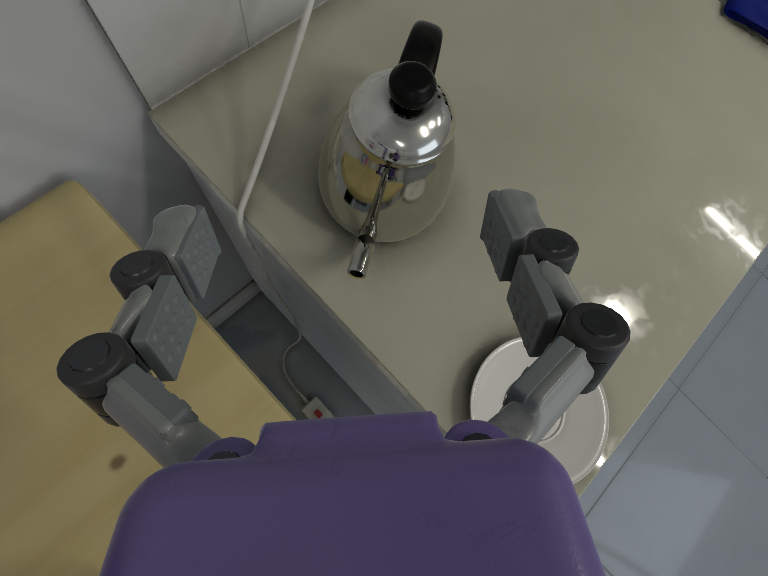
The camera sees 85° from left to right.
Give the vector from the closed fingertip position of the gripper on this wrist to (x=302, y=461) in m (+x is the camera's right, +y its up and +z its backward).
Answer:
(-0.001, -0.045, 0.070)

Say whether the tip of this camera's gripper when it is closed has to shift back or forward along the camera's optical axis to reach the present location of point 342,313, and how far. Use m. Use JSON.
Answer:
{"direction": "forward", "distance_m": 0.307}

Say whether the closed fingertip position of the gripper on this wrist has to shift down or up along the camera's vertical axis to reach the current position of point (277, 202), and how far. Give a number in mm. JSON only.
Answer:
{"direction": "up", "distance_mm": 71}

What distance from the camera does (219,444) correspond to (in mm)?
71

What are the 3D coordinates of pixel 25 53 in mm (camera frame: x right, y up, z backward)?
(-287, 188, -335)

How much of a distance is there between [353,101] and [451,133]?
8.5cm

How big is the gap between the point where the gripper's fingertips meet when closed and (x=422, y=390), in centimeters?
32.9

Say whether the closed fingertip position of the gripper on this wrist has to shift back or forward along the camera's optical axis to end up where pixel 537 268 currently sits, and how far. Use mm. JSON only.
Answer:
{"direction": "back", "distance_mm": 28}

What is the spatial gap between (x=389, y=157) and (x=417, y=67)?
0.07 metres

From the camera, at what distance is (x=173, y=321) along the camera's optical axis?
0.325 ft

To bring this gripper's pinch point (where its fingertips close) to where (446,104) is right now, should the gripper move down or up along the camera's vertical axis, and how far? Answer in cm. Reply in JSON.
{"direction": "up", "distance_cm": 13.1}

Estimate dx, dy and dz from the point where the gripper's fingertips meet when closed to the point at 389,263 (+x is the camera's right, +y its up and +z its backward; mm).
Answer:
(16, 6, -327)

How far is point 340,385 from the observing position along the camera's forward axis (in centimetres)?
124.3

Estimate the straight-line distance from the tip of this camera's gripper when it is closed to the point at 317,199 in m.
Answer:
0.35

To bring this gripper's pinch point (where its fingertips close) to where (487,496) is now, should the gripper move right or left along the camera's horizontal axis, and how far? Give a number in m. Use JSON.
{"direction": "right", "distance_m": 0.024}

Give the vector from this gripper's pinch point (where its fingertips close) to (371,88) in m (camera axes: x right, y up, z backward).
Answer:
(0.000, 0.138, -0.205)

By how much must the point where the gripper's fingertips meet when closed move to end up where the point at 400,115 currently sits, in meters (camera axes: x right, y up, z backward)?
(0.023, 0.113, -0.198)

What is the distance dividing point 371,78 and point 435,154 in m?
0.08

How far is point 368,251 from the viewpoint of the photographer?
30.4 cm

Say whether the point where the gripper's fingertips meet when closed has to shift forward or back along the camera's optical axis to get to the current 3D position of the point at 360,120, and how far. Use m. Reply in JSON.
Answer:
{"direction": "forward", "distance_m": 0.206}
